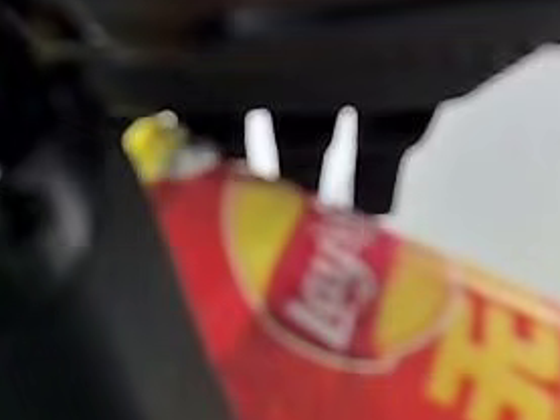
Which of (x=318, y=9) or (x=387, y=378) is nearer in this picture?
(x=318, y=9)

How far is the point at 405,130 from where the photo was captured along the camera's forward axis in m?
0.110

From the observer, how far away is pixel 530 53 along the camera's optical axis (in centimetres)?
6.5

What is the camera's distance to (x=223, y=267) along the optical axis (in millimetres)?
100

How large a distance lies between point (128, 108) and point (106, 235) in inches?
0.71

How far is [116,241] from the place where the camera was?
0.061 m

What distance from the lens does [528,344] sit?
0.351 feet

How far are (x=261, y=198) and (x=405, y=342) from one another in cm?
3.6

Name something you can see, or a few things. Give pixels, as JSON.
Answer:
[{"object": "red can", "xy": [522, 396]}]

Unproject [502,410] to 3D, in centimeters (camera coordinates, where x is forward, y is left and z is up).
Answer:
(10.3, -3.9, -3.5)

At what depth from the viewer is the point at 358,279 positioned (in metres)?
0.104

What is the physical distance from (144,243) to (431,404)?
2.37 inches

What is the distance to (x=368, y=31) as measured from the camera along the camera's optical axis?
0.061 metres

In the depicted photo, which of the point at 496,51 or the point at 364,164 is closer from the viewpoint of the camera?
the point at 496,51

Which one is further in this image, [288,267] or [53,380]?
[288,267]

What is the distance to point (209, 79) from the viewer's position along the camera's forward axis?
0.218 feet

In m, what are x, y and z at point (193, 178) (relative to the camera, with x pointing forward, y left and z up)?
(0.111, 0.016, 0.006)

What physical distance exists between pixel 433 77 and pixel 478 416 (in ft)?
0.208
